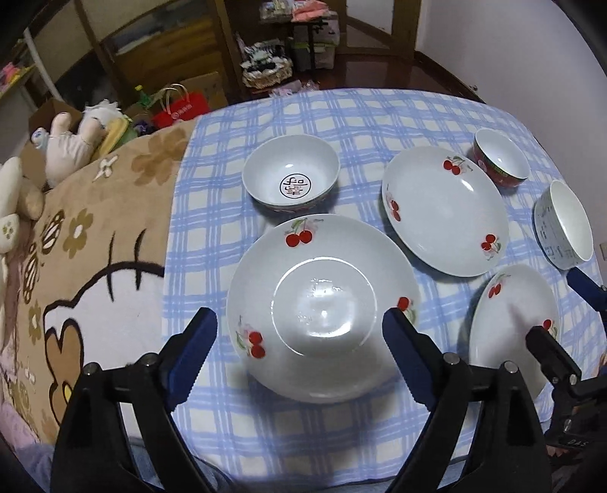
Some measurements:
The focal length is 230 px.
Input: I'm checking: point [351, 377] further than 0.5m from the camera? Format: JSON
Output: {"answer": false}
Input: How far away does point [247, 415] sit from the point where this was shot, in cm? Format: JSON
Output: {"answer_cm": 19.2}
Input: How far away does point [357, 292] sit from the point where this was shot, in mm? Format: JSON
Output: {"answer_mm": 236}
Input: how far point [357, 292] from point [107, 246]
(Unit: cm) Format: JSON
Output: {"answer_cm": 39.3}
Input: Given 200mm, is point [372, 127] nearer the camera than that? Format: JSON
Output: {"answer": false}
